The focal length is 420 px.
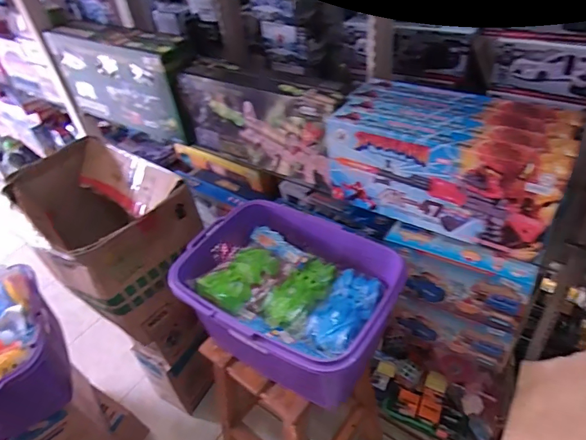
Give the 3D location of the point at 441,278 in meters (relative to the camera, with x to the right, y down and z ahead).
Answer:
(0.296, 0.117, 0.838)

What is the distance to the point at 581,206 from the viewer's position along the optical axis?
2.978 feet

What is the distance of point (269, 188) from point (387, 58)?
0.449m

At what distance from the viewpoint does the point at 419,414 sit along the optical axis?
120.5cm

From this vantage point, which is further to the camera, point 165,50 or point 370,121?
point 165,50

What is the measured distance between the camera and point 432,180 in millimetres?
748

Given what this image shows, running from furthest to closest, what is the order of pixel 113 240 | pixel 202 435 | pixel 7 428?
1. pixel 202 435
2. pixel 7 428
3. pixel 113 240

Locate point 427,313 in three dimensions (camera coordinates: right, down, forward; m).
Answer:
(0.293, 0.202, 0.914)

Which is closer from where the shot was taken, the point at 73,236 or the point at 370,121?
the point at 370,121

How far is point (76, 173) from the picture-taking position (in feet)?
3.796

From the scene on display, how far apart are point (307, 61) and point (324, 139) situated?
1.466 feet

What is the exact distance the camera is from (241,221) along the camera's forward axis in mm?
922

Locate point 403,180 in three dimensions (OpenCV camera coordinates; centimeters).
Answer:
(20.6, -7.4, 78.3)

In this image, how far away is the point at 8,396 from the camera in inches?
35.48

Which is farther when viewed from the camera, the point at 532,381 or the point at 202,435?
the point at 202,435

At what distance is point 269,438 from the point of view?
1.169 meters

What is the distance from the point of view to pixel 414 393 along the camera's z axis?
4.035ft

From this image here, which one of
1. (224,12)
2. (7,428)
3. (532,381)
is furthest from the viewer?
(224,12)

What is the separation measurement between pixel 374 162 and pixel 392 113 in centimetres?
9.4

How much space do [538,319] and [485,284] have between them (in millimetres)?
552

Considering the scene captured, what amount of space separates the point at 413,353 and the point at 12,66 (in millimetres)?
1763

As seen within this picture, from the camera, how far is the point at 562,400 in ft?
1.838

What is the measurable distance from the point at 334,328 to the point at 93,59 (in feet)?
3.091
